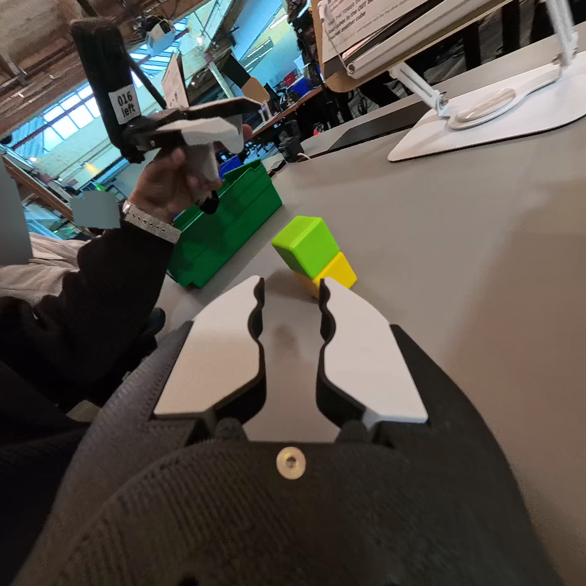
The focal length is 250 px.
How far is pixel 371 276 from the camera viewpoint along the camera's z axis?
0.256 metres

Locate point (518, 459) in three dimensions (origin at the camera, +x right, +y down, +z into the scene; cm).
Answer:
(10.9, 8.1, 11.9)

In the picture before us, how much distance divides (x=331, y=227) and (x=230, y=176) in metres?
0.411

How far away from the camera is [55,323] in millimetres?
330

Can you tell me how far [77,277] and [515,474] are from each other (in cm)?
46.9

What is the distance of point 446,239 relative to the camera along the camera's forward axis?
0.233 metres

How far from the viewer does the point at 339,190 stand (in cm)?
44.1

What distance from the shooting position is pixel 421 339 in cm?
18.3

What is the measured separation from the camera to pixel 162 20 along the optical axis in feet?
14.653

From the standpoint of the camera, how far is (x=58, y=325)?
330mm

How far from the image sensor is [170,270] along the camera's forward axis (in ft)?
1.466

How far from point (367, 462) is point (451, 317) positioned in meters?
0.167

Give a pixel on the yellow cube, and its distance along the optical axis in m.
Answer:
[339,273], 0.244 m

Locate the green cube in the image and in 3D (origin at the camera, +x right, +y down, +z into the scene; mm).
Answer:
(304, 245), at (10, -41, 215)

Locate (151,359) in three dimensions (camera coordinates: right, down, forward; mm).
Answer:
(-45, 21, 78)

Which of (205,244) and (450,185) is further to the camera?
(205,244)

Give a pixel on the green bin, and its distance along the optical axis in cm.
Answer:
[222, 228], 48.6 cm

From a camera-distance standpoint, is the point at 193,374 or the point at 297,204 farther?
the point at 297,204

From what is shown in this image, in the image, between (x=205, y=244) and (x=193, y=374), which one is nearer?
(x=193, y=374)

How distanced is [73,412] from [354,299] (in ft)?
1.561
